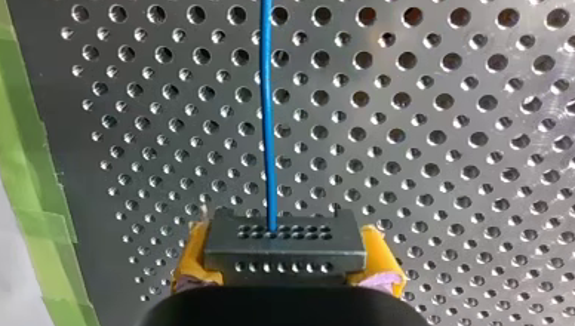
In terms of distance to the camera, between the spot at (24, 22) and the spot at (57, 202) the larger belongs to the spot at (57, 202).
The spot at (166, 264) sits deeper in the scene than the spot at (363, 202), by 2.1 in.
The 3D distance between the spot at (166, 264) and the spot at (574, 233) comes to 10.1 in.
Seen from the camera, the spot at (574, 233) lies at a depth of 10.0 in.
Seen from the camera, of the spot at (380, 51) and the spot at (261, 279) the further one is the spot at (380, 51).
